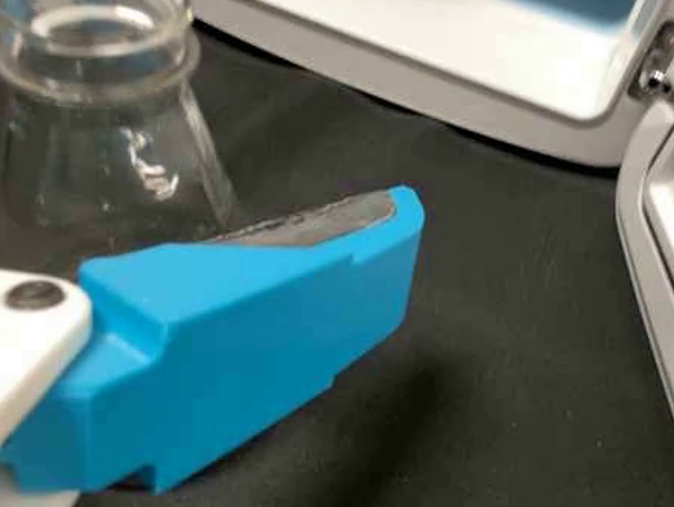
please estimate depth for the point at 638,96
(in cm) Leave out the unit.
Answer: 26.0
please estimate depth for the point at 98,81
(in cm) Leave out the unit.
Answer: 12.6
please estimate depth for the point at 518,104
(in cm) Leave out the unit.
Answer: 29.1
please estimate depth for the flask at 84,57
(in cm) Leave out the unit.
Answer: 12.2
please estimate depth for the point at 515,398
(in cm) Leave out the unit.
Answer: 20.9
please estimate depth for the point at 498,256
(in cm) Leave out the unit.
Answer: 25.3
